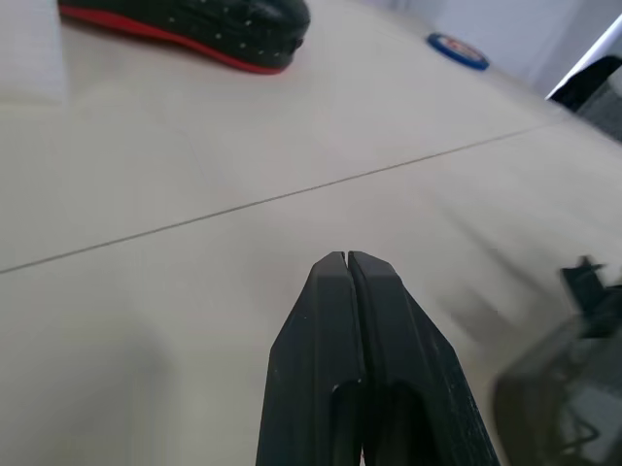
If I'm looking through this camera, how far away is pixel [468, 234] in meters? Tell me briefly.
Estimated at 0.257 metres.
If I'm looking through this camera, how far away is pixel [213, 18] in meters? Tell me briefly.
Estimated at 0.274 metres.
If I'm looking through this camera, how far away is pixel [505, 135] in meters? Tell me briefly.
Estimated at 0.430 metres.
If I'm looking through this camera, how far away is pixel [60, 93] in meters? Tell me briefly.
Estimated at 0.212 metres.
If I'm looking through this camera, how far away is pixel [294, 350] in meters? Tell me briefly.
Estimated at 0.065 metres.
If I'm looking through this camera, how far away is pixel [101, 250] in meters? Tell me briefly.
Estimated at 0.162 metres.
